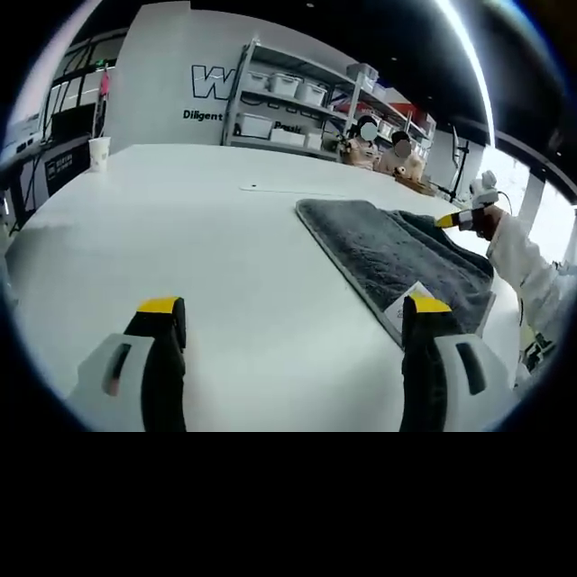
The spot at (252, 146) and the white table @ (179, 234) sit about 247.7 cm from each other.
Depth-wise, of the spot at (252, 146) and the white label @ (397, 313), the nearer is the white label @ (397, 313).
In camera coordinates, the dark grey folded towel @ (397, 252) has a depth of 24.0 cm.
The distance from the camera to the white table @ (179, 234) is 19.5 cm.
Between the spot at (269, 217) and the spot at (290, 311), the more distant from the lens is the spot at (269, 217).
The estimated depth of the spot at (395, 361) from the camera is 10.3 cm.
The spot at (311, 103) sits 198.4 cm from the camera.
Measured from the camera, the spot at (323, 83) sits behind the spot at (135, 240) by 233.4 cm.
